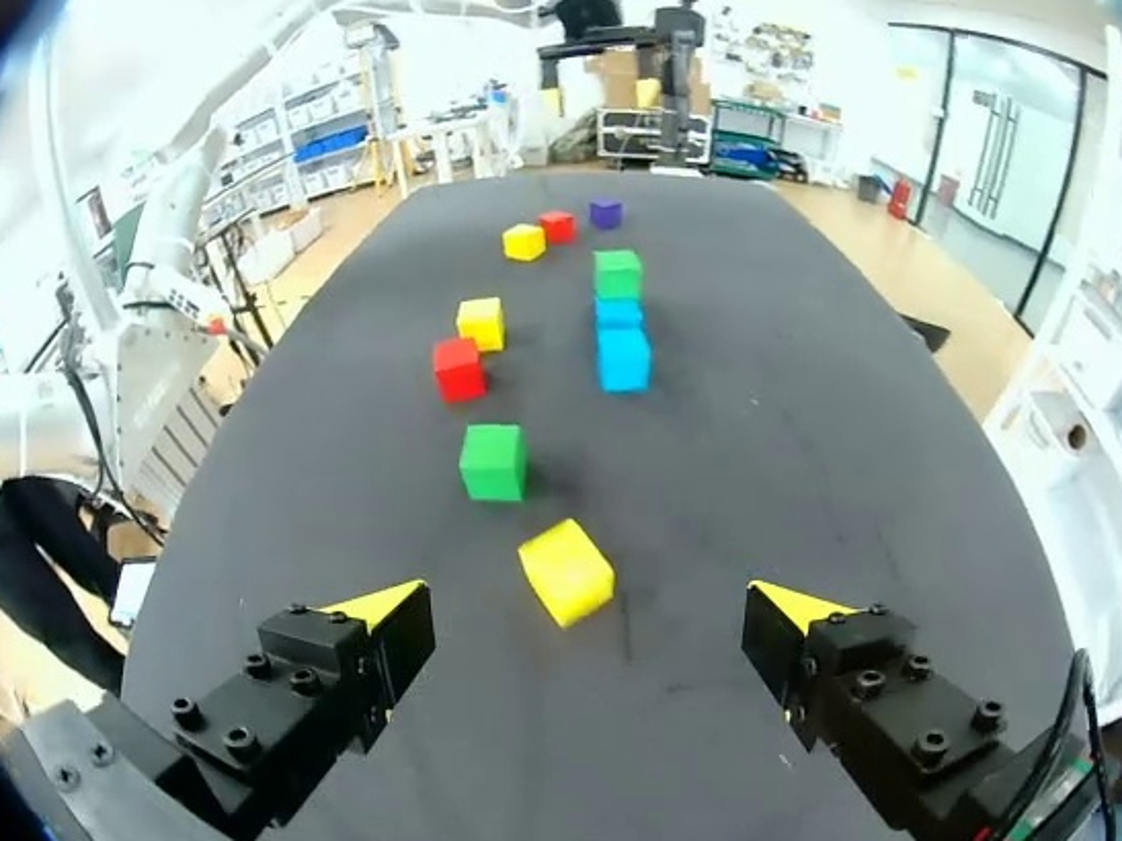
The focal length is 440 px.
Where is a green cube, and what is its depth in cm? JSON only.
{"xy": [493, 462], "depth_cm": 21.7}
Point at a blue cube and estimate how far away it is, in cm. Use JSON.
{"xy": [624, 347], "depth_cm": 28.3}
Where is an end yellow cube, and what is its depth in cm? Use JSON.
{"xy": [524, 241], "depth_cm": 42.0}
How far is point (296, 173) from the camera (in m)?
3.02
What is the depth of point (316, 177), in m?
3.46
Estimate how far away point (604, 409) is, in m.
0.29
